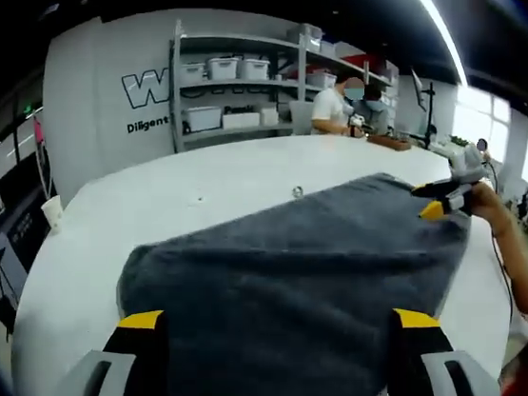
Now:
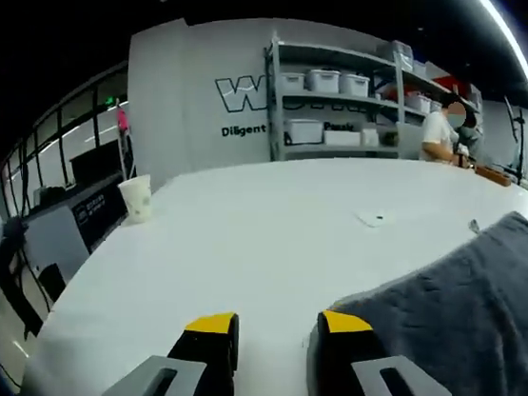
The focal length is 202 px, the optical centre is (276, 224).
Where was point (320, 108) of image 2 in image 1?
[220, 93]
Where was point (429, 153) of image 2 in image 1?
[318, 128]
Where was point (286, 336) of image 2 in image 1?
[114, 275]
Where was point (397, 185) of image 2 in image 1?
[244, 166]
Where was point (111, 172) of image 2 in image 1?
[33, 187]
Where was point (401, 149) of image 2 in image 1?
[295, 126]
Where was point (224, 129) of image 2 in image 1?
[129, 126]
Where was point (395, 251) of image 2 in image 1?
[192, 223]
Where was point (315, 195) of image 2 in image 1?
[166, 188]
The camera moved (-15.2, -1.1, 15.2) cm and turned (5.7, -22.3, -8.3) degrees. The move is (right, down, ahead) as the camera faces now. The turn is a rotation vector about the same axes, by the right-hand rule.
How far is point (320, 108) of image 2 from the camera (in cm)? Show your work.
Match in image 1: (220, 93)
Lens distortion: too large to triangulate
Estimated depth ~ 227.5 cm
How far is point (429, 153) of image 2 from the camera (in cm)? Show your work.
Match in image 1: (318, 128)
Lens distortion: too large to triangulate
Estimated depth ~ 104.2 cm
